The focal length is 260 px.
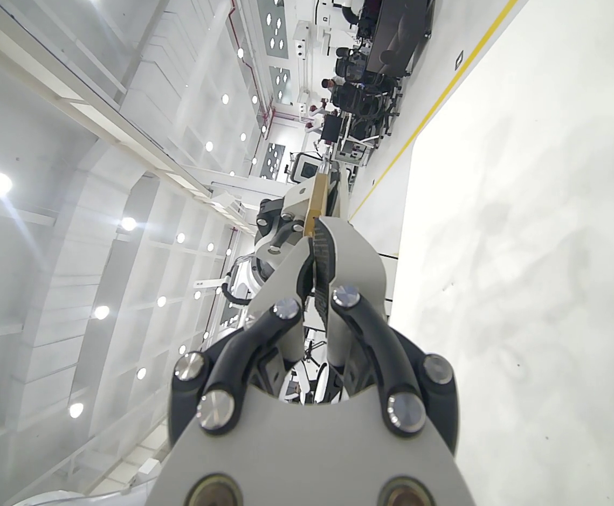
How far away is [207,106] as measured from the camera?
14.985 ft

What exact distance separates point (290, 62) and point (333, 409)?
23.779 ft

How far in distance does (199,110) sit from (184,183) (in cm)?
142.1

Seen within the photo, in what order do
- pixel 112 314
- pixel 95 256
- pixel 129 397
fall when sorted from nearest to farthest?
1. pixel 95 256
2. pixel 112 314
3. pixel 129 397

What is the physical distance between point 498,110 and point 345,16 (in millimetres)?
3804

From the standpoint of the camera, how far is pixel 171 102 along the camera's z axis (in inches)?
141.02

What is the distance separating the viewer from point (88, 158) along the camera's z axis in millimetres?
2841

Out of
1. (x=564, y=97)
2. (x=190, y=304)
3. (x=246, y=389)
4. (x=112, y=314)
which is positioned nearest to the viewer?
(x=246, y=389)

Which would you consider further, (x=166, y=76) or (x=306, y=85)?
(x=306, y=85)

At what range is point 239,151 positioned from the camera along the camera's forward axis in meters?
6.20

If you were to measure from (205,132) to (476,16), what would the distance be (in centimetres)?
443.1

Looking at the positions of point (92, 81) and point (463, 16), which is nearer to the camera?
point (463, 16)

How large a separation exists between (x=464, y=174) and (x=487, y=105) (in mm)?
96

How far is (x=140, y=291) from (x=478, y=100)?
4.88 metres

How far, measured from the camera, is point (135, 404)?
4.58m

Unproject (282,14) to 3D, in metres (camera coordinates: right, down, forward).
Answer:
(-0.492, -4.966, 4.887)

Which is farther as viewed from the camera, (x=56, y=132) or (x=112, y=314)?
(x=112, y=314)

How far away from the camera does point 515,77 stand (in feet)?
0.93

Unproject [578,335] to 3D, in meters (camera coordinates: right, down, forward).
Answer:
(0.198, 0.061, 0.182)

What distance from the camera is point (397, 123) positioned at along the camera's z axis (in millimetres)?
3562

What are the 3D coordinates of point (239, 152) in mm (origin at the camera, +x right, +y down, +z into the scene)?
(-1661, -2490, 6207)

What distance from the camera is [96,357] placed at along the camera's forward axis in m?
3.53

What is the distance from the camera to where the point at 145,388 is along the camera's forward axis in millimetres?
4773
